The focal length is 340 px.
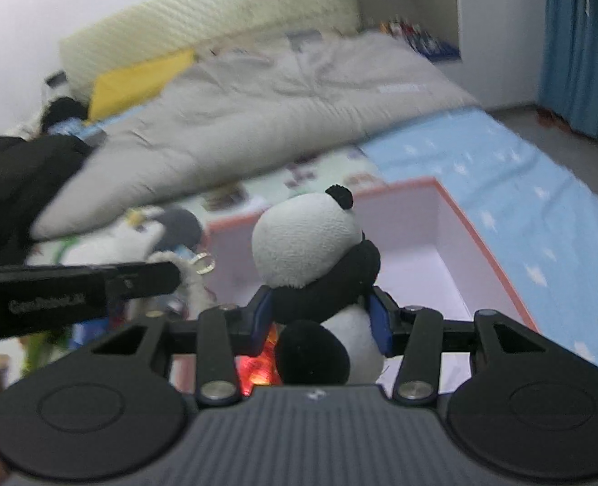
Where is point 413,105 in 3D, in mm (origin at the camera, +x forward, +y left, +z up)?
(764, -287, 345)

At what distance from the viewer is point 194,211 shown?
650 mm

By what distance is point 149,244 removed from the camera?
0.452 metres

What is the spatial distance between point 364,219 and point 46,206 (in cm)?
81.4

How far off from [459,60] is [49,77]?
8.244 ft

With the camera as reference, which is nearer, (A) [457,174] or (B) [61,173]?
(A) [457,174]

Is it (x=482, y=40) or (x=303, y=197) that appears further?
(x=482, y=40)

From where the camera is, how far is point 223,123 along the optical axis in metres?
0.731

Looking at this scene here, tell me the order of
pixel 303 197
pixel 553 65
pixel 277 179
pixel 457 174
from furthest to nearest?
1. pixel 553 65
2. pixel 277 179
3. pixel 457 174
4. pixel 303 197

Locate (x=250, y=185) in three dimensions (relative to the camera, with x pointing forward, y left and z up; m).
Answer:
(0.679, 0.101, 0.117)

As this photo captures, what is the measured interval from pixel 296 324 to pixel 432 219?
36.9cm

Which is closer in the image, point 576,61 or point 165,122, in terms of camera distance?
point 165,122

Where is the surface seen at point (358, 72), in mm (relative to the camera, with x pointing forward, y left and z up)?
(980, -189, 550)

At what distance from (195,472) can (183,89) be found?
1199 mm

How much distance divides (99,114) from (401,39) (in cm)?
167.4

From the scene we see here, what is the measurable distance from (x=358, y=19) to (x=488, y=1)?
77.7cm

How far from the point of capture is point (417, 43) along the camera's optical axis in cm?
151.2

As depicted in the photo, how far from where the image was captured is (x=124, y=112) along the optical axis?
1391 mm

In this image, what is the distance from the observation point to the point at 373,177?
618mm

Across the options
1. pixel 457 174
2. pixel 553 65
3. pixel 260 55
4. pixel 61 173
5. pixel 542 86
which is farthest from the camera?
pixel 542 86

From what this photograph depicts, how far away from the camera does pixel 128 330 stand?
0.082 m

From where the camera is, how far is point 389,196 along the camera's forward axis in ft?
1.347

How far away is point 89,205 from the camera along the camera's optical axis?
0.663 m
